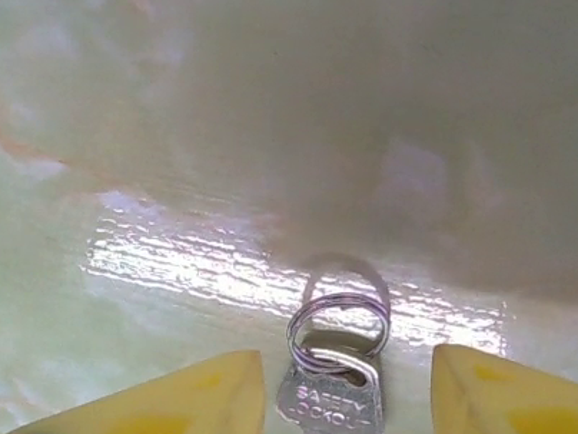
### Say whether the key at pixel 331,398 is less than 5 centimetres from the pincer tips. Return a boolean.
True

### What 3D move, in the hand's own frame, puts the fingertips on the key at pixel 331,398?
Left by 0.3 centimetres; down by 2.8 centimetres; forward by 2.0 centimetres

